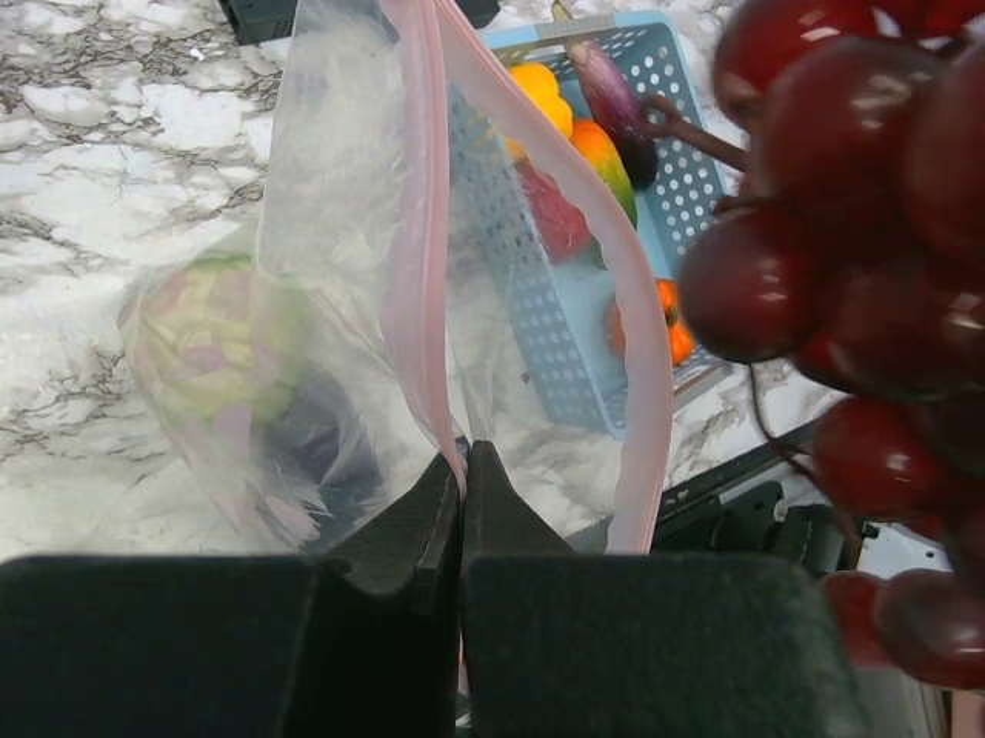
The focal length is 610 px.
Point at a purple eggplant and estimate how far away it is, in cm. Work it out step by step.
Pixel: (610, 99)
Edge pixels: (576, 41), (655, 178)
Size in the image = √((655 − 576)² + (178 − 41)²) = 158 px
Real size ≈ 13.5 cm
Distance from the camera = focal length × real size ÷ size in the image = 610 × 13.5 ÷ 158 = 52.1 cm
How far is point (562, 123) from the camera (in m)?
0.444
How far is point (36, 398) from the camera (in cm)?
33.2
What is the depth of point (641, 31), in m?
0.488
